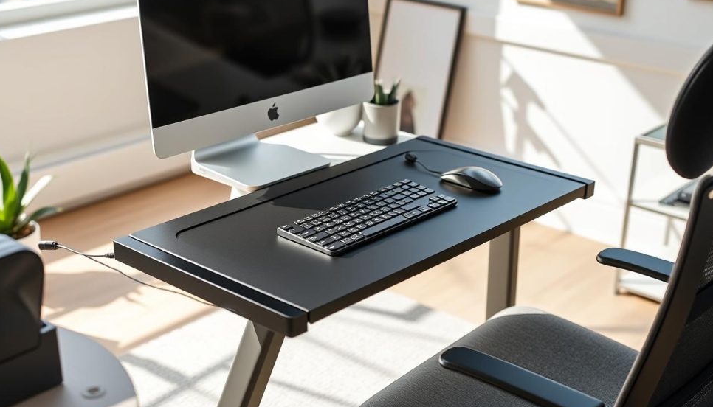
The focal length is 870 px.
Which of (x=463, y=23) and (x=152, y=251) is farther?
(x=463, y=23)

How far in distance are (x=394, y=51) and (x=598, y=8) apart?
1.05 m

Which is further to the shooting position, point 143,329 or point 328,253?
point 143,329

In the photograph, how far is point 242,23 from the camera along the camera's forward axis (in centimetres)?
183

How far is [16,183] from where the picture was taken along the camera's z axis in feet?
10.9

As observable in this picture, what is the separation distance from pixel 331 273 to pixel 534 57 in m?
2.25

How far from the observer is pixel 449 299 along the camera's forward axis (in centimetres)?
299

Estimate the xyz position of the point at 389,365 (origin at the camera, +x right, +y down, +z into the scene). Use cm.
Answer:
(10, 48, 260)

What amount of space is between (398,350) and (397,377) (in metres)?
0.15

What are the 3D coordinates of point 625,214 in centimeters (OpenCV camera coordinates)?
(90, 4, 293)

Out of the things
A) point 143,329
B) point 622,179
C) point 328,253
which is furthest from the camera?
point 622,179

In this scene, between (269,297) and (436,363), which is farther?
(436,363)

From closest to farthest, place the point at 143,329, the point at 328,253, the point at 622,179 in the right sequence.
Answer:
1. the point at 328,253
2. the point at 143,329
3. the point at 622,179

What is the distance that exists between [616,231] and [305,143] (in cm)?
170

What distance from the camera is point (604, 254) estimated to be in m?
1.68

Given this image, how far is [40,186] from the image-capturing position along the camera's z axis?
293cm

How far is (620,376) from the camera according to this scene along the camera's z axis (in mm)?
1672

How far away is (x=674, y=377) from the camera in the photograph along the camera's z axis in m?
1.30

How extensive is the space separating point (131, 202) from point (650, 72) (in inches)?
84.6

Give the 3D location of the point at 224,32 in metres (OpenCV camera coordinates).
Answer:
(-0.27, -0.35, 1.80)

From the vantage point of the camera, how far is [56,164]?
3.50 meters

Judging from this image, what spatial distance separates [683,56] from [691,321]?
2.01 m

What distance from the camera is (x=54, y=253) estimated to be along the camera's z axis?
3.26 meters
